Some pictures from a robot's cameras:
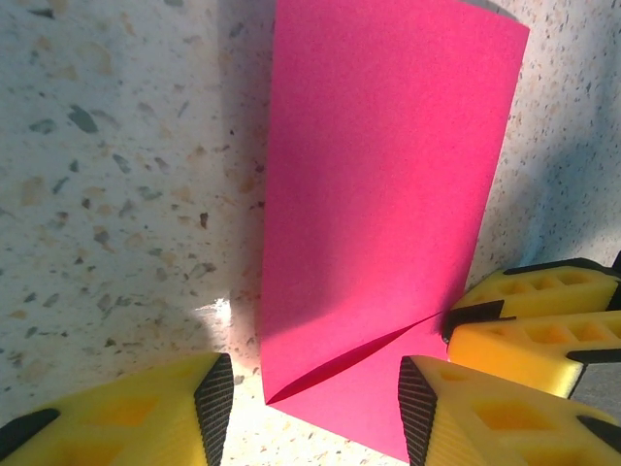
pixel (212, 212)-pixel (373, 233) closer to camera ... pixel (212, 212)
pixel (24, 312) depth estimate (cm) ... 6.9
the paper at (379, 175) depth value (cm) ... 10.6
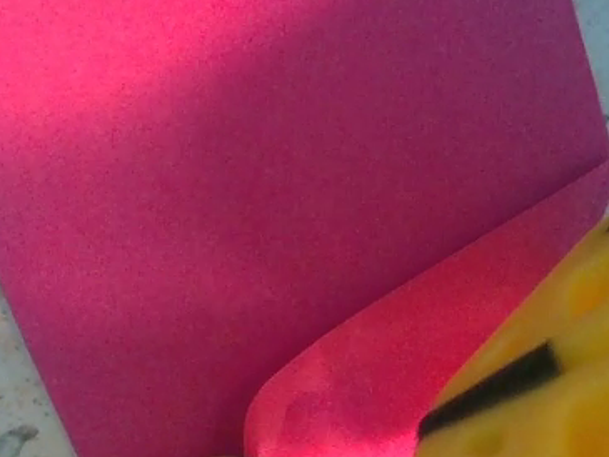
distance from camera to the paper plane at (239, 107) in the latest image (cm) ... 9.0
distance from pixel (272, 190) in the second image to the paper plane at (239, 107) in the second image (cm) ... 1.2
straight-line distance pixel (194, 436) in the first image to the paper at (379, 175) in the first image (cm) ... 7.7
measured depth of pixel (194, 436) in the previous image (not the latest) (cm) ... 6.8
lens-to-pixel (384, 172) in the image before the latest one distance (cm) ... 10.6
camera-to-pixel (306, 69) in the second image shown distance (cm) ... 9.3
